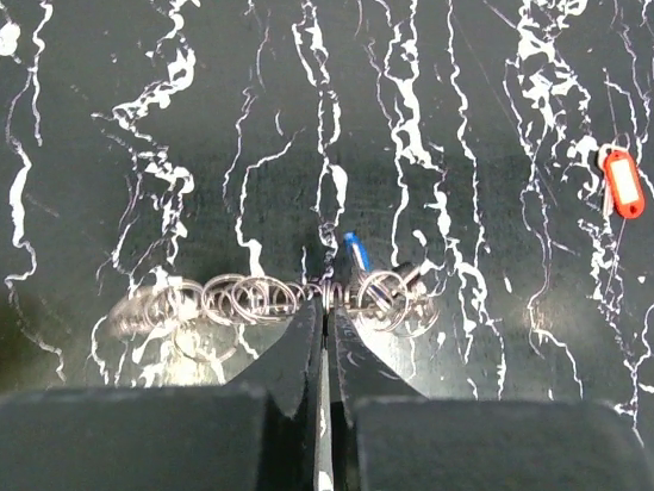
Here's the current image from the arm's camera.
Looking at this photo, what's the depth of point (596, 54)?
Depth: 337 mm.
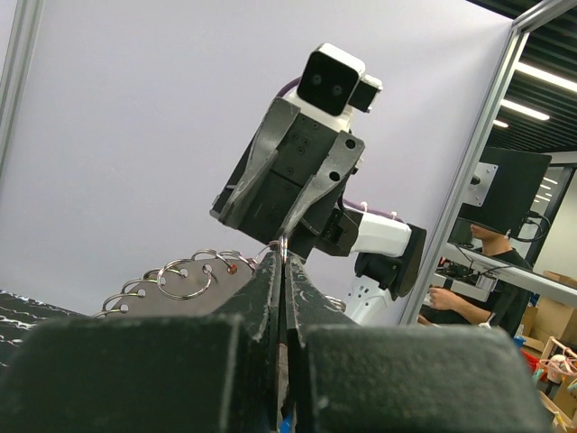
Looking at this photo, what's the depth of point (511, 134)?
Depth: 4545 mm.
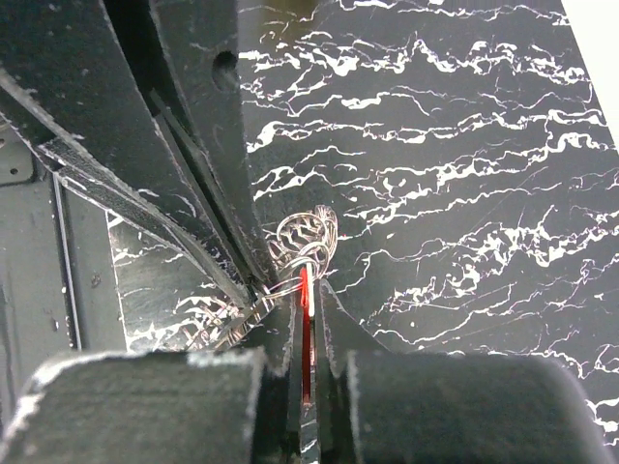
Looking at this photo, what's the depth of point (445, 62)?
Depth: 514 mm.
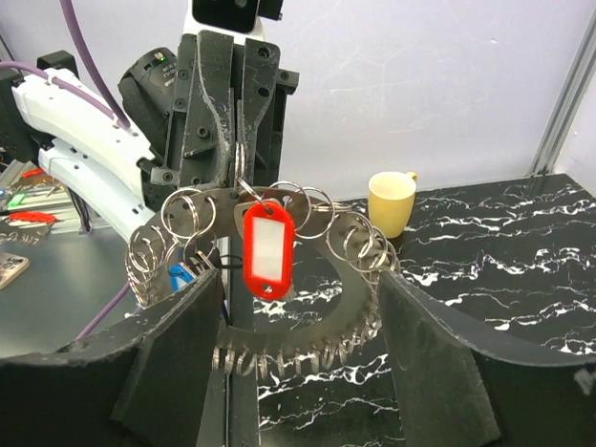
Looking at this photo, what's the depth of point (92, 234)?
Depth: 764 mm.
